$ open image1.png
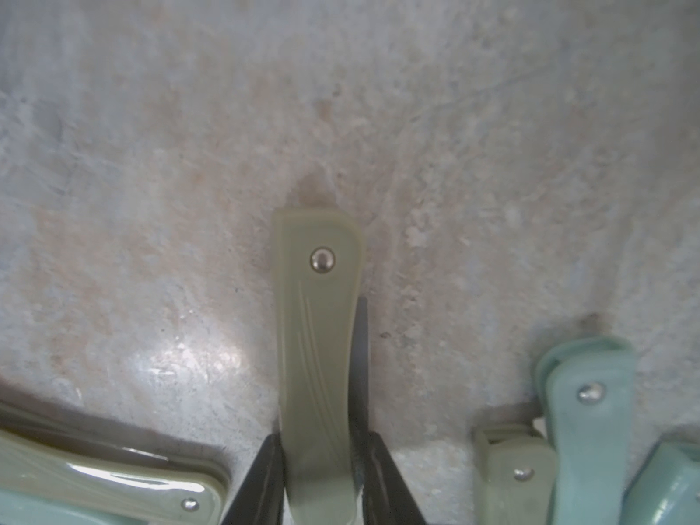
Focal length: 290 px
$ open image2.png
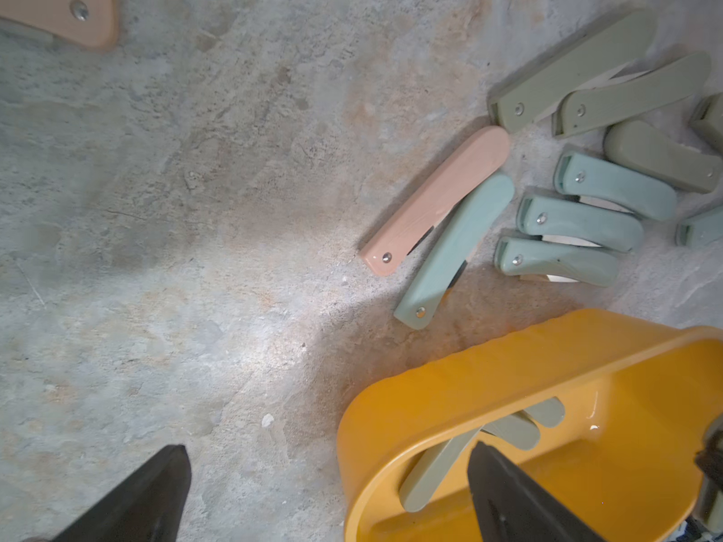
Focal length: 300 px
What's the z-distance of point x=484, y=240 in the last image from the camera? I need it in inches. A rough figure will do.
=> 8 inches
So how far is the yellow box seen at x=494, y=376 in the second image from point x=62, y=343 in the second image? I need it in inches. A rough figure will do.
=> 9 inches
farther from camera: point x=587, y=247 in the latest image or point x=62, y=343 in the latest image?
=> point x=587, y=247 in the latest image
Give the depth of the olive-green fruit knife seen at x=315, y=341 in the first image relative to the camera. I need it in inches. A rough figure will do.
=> 3 inches
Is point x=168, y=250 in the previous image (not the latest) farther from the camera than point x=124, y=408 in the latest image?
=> no
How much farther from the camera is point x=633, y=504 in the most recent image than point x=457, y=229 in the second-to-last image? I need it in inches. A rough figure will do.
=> 6 inches
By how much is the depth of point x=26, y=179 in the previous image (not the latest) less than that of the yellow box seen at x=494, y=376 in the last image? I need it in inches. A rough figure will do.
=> 4 inches
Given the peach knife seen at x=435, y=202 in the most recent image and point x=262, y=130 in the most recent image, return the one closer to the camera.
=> point x=262, y=130 in the most recent image
